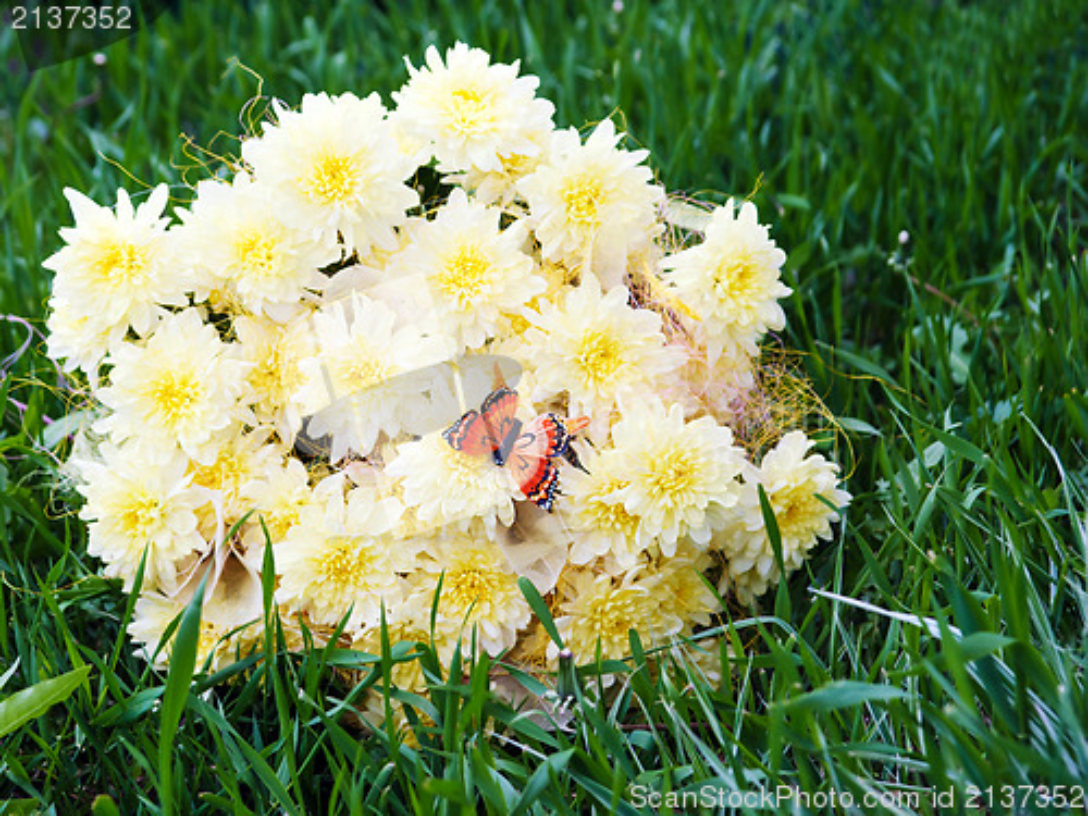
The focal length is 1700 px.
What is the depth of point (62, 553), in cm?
77.1
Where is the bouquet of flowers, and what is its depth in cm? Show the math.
Position in the image: (431, 384)
Opposite edges: (53, 351), (804, 416)
Size in pixels = sqrt((804 - 53)^2 + (416 - 351)^2) = 754 px
Physical size: about 29.0 cm
Depth = focal length * physical size / size in pixels = 1700 * 29.0 / 754 = 65.4 cm
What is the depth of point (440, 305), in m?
0.645
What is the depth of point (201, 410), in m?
0.640
